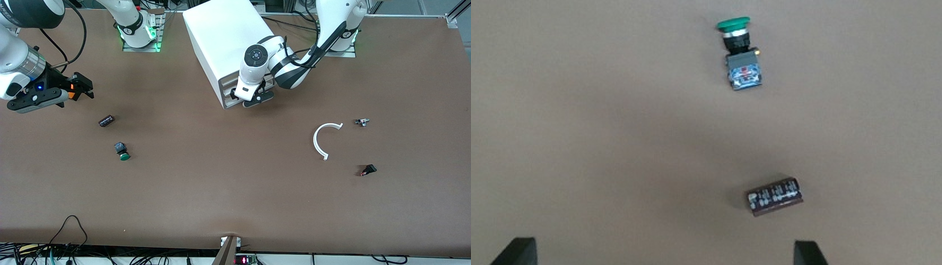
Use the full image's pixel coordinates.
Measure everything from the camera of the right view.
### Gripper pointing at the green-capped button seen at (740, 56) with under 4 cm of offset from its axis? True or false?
False.

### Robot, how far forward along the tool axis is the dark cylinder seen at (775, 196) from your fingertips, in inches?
13.2 in.

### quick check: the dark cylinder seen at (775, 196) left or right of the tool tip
Pretty sure it's right.

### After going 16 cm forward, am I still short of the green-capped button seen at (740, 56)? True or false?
True.

